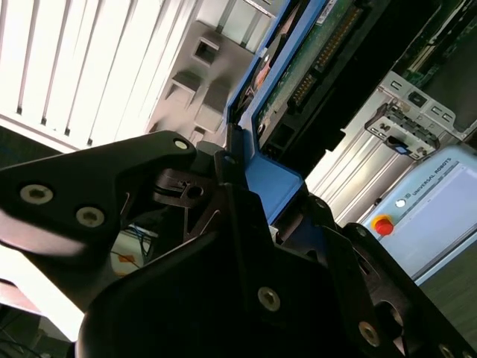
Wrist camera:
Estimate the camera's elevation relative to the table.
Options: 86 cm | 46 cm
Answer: 46 cm
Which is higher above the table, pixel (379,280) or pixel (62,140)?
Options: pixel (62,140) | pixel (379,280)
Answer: pixel (379,280)
